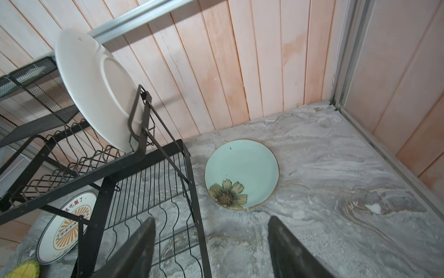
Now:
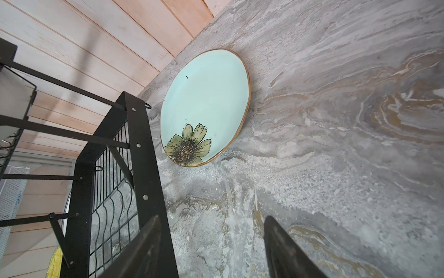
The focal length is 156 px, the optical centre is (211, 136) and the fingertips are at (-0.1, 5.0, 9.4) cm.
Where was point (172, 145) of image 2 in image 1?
[213, 190]
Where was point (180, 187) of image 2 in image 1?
[214, 223]
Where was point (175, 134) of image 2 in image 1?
[216, 183]
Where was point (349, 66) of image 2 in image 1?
[330, 181]
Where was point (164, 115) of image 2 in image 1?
[209, 166]
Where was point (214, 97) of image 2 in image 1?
[250, 168]
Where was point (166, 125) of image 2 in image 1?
[209, 174]
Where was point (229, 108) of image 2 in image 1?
[261, 179]
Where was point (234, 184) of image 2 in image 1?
[262, 230]
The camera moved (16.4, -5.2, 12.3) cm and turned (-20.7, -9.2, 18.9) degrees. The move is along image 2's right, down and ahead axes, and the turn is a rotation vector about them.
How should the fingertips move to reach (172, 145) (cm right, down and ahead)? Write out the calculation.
Match in image 1: (213, 190)
Lens distortion: small
Without the rotation = (213, 190) rotated by (20.7, 9.2, -18.9) degrees = (245, 125)
Parallax in x = 245 − 172 = 73 px
Pixels from centre = 245 − 211 = 34 px
Depth = (focal length × move right − pixels from centre × move ahead) ÷ parallax = (156 × 16.4 − 34 × 12.3) ÷ 73 = (2558.4 − 418.2) ÷ 73 = 2140.2 ÷ 73 = 29.3 cm
Right of the camera ≈ -7.2 cm
Down from the camera ≈ 1.6 cm
Offset = (right, down, depth) − fingertips = (-7.2, 1.6, 29.3) − (-0.1, 5.0, 9.4) = (-7.1, -3.4, 19.9) cm
Would closing now pinch that exact spot? no
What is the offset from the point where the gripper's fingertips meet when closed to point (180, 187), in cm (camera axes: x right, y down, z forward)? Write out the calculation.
Match in image 1: (214, 223)
Lens distortion: small
Without the rotation = (214, 223) rotated by (20.7, 9.2, -18.9) degrees = (254, 152)
Parallax in x = 254 − 180 = 74 px
Pixels from centre = 254 − 211 = 43 px
Depth = (focal length × move right − pixels from centre × move ahead) ÷ parallax = (156 × 16.4 − 43 × 12.3) ÷ 74 = (2558.4 − 528.9) ÷ 74 = 2029.5 ÷ 74 = 27.4 cm
Right of the camera ≈ -5.5 cm
Down from the camera ≈ 8.3 cm
Offset = (right, down, depth) − fingertips = (-5.5, 8.3, 27.4) − (-0.1, 5.0, 9.4) = (-5.4, 3.3, 18.0) cm
Would closing now pinch that exact spot? no
